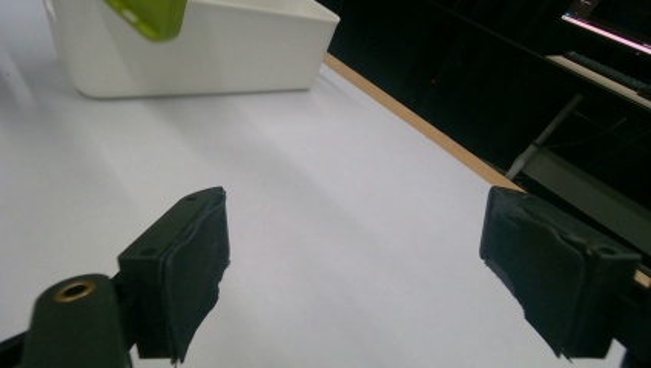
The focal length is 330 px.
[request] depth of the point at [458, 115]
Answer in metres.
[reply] 1.833 metres
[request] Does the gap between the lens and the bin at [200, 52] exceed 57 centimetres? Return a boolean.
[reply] false
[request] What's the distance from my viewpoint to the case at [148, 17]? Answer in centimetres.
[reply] 20.0 centimetres
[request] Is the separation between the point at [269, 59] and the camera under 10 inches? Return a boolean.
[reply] false
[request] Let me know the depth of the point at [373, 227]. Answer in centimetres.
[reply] 28.2 centimetres
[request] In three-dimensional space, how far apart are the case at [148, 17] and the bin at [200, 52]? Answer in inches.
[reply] 4.6 inches
